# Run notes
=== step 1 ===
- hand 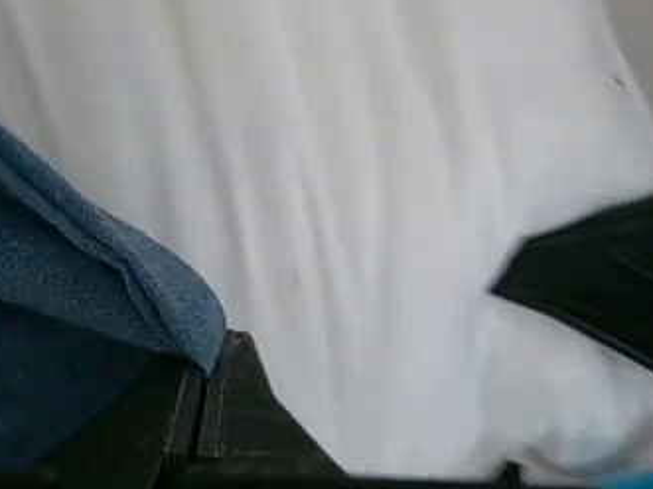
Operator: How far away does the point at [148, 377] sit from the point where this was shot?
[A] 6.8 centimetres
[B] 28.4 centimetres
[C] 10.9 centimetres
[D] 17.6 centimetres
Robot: C
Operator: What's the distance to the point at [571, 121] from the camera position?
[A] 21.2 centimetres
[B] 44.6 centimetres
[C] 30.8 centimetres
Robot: A
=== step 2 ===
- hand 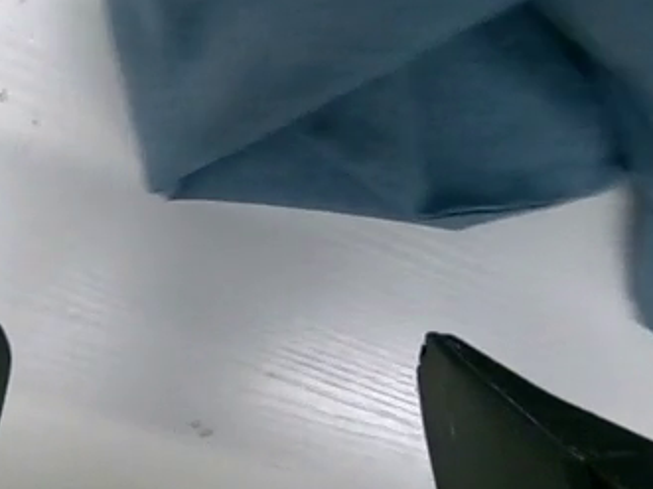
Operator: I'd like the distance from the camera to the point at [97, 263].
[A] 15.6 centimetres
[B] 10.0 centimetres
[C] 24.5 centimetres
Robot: C
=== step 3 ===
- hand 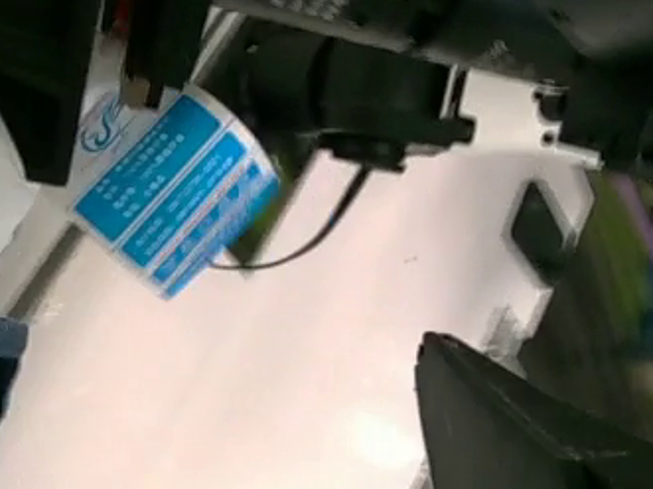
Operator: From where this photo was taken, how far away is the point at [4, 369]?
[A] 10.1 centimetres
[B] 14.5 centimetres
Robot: B
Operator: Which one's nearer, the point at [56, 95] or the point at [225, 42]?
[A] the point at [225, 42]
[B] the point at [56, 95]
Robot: B
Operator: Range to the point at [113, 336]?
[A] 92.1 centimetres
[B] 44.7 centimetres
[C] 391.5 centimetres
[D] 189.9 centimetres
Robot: B
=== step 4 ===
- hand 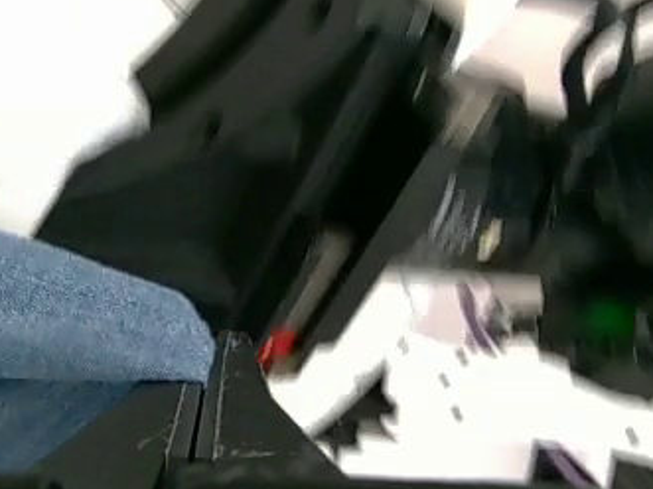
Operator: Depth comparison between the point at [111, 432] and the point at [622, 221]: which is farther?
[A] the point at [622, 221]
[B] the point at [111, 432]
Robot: A
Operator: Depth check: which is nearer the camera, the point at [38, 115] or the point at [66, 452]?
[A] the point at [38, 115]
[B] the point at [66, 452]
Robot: B
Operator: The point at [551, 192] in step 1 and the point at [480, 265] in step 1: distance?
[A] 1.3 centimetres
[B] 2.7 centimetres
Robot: B
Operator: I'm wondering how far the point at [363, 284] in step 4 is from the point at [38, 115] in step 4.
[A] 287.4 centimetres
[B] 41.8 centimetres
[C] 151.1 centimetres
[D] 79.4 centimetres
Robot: B
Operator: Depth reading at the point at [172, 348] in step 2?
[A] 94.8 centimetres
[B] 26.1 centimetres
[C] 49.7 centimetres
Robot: B
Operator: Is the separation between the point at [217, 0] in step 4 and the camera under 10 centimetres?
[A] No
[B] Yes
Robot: A
